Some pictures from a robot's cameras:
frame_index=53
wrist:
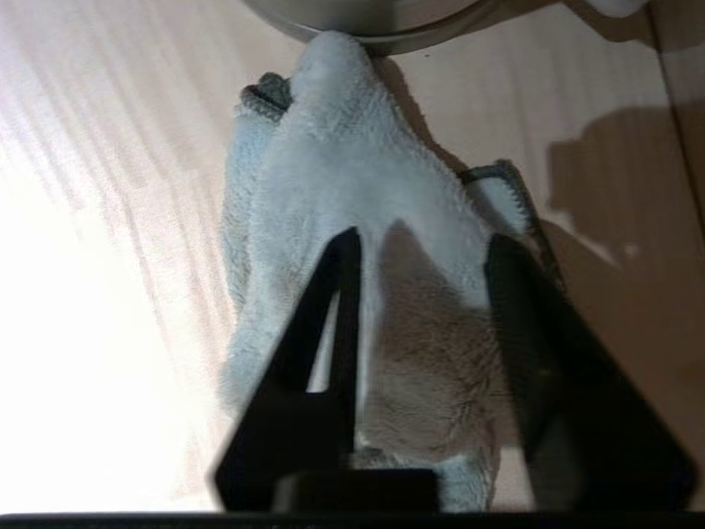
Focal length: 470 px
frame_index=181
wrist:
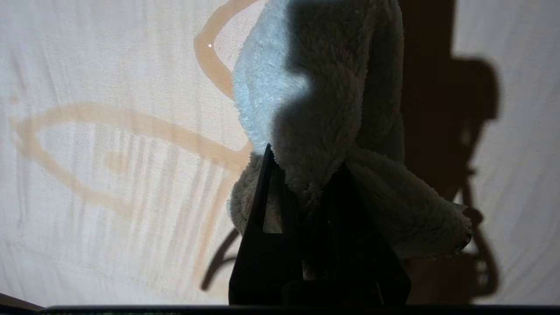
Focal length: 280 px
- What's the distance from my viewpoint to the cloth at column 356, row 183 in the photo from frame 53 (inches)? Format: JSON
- {"result_in": 6.2}
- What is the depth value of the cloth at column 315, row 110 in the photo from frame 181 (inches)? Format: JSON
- {"result_in": 3.8}
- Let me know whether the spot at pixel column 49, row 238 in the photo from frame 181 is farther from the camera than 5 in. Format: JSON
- {"result": true}
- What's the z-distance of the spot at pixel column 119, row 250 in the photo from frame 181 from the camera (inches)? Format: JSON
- {"result_in": 9.0}
